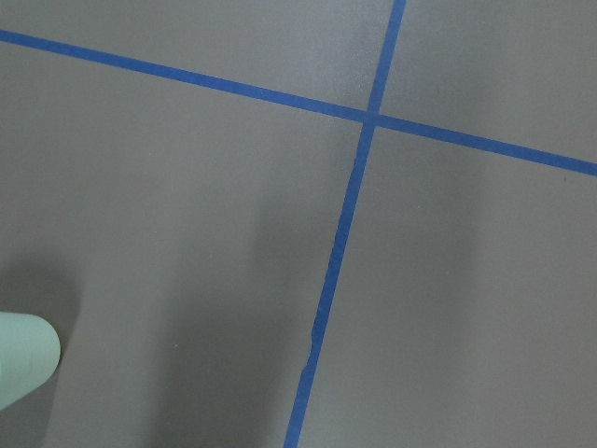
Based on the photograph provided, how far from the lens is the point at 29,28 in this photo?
37.6 cm

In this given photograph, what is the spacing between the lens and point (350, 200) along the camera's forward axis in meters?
0.35

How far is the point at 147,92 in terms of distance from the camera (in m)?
0.37

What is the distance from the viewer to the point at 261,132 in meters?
0.36

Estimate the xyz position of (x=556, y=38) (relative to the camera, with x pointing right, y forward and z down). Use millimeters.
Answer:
(218, 362, -155)

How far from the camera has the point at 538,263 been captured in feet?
1.11

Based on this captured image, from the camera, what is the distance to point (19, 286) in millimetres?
347

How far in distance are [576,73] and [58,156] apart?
0.44 meters

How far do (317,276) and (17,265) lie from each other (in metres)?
0.24

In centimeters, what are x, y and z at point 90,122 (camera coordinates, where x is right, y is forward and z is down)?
(-17.6, 36.3, -8.4)

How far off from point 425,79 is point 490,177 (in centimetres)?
9.7

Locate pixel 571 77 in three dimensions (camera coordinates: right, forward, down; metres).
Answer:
(0.227, 0.357, -0.120)

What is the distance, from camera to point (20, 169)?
360mm

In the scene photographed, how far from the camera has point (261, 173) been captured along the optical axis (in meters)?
0.35

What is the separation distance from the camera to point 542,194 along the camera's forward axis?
345 mm

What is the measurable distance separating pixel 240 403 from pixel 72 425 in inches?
5.17

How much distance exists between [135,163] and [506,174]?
304mm

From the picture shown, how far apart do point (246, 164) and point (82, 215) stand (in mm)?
141

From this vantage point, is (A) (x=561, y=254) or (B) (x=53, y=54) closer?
(A) (x=561, y=254)

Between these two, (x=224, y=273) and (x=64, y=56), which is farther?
(x=64, y=56)

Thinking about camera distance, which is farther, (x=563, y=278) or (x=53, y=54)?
(x=53, y=54)
